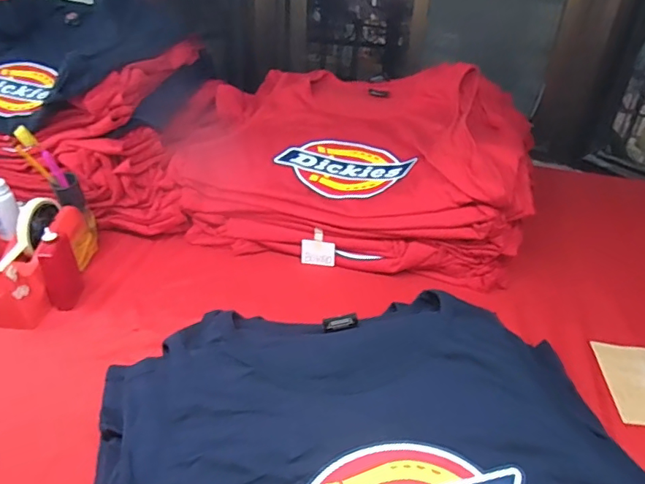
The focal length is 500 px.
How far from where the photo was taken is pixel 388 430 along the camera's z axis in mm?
490

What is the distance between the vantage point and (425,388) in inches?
20.15

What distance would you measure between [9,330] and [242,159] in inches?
16.31

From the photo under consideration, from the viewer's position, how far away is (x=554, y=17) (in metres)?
1.25

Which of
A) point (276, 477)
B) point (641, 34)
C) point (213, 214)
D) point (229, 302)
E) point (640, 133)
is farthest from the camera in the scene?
point (640, 133)

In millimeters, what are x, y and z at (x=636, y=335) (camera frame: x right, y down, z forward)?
(439, 130, 692)

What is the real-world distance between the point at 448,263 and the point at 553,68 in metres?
0.82

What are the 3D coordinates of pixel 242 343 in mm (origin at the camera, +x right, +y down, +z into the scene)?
(-89, 113, 552)

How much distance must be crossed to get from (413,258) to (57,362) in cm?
51.8

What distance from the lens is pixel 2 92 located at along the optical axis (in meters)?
0.92

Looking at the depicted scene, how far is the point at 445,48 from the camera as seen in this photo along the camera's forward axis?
1.37 metres

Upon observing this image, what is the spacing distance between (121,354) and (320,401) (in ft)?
1.01

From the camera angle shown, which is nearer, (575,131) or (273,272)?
(273,272)

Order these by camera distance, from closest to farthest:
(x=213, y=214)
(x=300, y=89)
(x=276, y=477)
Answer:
(x=276, y=477)
(x=213, y=214)
(x=300, y=89)

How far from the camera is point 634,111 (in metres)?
1.33

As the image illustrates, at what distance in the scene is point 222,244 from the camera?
823mm

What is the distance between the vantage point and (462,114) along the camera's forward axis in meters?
0.82

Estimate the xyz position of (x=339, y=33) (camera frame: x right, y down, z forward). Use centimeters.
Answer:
(5.3, -66.3, 156.6)

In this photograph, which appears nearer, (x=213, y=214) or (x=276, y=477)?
(x=276, y=477)

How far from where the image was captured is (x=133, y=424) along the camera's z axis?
0.48 m

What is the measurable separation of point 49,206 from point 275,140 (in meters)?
0.36

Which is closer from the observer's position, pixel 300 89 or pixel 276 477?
pixel 276 477

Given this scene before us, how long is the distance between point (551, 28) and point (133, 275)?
1.18 meters
